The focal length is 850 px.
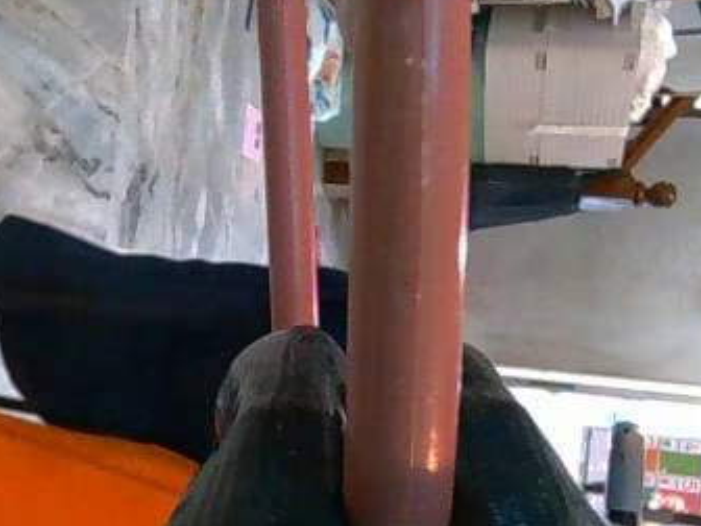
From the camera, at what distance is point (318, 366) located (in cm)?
7.9

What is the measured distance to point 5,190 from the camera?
3.856ft

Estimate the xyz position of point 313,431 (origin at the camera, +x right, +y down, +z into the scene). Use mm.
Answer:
(-3, 14, 68)

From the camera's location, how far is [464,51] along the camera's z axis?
6.4 centimetres

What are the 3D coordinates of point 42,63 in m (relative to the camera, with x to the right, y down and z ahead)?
(-0.454, -0.292, 1.243)

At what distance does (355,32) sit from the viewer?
0.064 metres

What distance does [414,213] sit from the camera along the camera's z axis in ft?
0.201

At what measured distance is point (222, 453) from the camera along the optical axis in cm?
6.6

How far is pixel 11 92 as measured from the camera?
3.856 feet

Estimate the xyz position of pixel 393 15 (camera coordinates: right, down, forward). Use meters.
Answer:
(0.003, -0.017, 0.062)

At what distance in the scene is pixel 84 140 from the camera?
136.9cm

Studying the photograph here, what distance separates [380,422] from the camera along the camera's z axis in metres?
0.061
